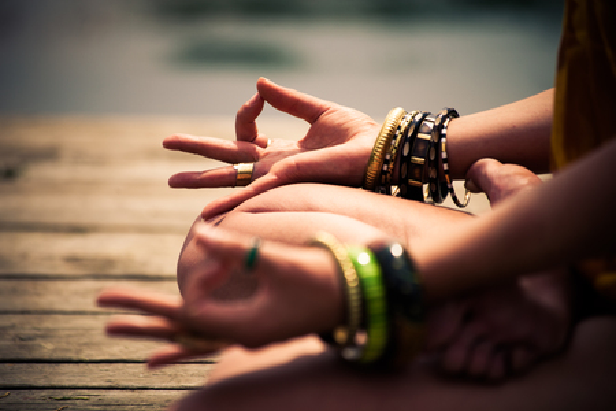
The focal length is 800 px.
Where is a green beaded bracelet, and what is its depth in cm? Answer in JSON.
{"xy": [371, 304], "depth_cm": 44.4}
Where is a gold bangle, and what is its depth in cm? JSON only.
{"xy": [351, 291], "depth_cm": 44.5}
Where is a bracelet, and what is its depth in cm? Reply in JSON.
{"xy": [401, 304], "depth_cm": 44.5}
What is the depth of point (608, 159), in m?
0.44
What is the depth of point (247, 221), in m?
0.66
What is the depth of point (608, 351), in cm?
48.2
